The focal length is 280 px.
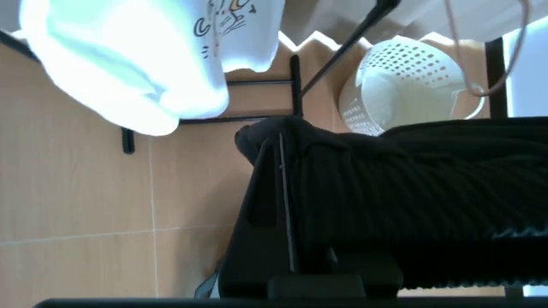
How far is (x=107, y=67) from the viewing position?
31.7 centimetres

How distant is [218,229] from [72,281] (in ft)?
2.126

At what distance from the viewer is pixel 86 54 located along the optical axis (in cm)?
28.3

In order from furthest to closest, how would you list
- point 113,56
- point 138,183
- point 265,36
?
point 138,183 → point 265,36 → point 113,56

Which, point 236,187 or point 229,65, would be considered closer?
point 229,65

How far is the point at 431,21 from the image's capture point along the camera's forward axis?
3.867 ft

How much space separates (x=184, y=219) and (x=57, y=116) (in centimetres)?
69.2

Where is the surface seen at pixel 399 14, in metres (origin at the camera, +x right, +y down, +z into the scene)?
(0.494, -0.546, 1.085)

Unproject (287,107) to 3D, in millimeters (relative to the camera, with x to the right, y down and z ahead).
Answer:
(68, -215, 1289)

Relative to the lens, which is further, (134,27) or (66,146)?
(66,146)

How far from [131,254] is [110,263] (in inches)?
3.67

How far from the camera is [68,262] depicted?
1177 mm

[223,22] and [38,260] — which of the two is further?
[38,260]

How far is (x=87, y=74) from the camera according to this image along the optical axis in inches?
11.58

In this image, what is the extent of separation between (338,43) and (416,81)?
394mm

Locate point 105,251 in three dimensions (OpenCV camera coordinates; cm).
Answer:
(-71.5, 42.1, 119.4)

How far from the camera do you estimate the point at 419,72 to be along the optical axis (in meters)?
1.197

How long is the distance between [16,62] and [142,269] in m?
1.031

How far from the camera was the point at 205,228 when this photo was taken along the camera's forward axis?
1.242 metres

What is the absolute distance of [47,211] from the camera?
117.1cm

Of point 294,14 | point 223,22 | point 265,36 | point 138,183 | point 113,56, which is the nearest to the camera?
point 113,56

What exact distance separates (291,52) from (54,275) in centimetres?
142.0

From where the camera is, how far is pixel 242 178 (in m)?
1.264
